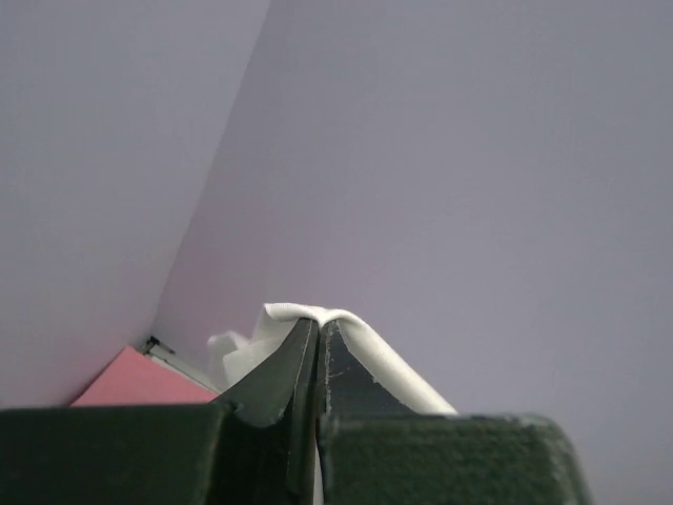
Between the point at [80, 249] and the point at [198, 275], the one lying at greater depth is the point at [198, 275].
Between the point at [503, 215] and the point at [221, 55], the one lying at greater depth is the point at [503, 215].
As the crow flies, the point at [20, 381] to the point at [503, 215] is 63.7 cm.
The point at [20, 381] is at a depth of 47.5 cm.
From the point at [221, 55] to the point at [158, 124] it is 11.8 cm.
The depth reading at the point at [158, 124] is 44.5 cm.
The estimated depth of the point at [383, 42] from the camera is 51.1 cm.
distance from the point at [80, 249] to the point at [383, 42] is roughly 43.1 cm
